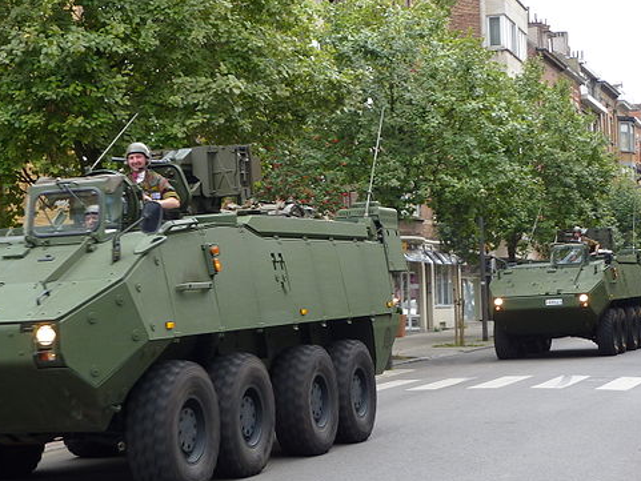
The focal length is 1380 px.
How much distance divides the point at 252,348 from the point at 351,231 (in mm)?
2735

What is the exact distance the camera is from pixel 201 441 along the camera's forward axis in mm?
10234

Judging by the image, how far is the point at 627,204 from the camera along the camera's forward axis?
66790mm

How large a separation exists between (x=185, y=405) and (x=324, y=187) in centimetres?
1969

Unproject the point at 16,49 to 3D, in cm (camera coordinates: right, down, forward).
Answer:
(-371, -232, 1673)

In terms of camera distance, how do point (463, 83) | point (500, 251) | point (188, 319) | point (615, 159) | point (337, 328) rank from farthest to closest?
point (500, 251), point (615, 159), point (463, 83), point (337, 328), point (188, 319)

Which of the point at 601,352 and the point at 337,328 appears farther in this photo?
the point at 601,352

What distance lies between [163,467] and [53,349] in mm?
1300

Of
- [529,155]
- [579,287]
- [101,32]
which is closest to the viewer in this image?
[101,32]

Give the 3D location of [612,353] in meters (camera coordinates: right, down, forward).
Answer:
(5.96, 2.32, 28.26)

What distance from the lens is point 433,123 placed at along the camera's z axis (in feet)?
97.6

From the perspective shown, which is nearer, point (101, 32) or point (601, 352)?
point (101, 32)

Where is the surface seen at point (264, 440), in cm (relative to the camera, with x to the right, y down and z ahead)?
(-46, 164, 1128)

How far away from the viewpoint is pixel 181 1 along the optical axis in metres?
17.6

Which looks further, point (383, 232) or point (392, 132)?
point (392, 132)

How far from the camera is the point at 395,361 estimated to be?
30.8 meters

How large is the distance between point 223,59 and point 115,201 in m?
8.06

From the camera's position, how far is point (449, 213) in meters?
32.7

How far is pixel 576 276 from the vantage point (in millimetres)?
26999

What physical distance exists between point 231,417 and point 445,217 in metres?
23.0

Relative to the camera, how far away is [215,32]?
59.1 ft

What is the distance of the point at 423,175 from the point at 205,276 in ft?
67.5

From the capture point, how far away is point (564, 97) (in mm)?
49521
